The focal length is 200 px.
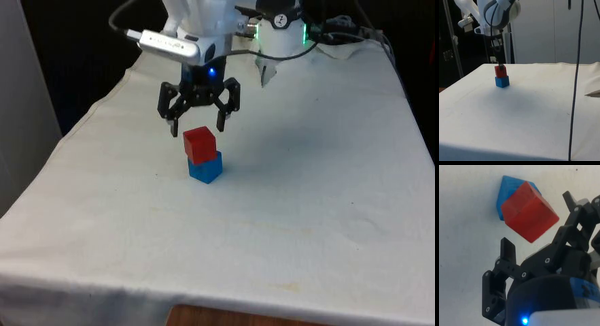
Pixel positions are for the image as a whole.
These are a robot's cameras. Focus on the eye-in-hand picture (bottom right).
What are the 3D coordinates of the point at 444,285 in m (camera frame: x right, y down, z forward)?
(-0.156, 0.083, 0.417)

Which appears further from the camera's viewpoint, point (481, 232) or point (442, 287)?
point (442, 287)

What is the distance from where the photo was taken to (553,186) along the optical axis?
1.081ft

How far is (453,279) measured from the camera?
0.413 m

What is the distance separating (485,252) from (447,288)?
123 millimetres

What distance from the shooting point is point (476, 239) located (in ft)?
1.192

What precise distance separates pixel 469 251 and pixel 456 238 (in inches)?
1.43

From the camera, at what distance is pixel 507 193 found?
268 millimetres

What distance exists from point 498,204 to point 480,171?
0.175 ft

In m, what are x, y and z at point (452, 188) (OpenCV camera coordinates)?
(-0.098, -0.084, 0.299)

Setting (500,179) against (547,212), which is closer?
(547,212)

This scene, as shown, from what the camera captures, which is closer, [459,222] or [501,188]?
[501,188]

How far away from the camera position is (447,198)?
30.7 cm

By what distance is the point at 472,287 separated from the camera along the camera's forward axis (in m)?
0.436

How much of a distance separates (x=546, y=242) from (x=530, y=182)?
130 mm

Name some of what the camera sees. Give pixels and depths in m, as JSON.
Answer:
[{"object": "blue cube", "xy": [504, 189], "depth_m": 0.284}]

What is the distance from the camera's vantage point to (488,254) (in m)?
0.391

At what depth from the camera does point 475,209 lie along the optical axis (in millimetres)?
327
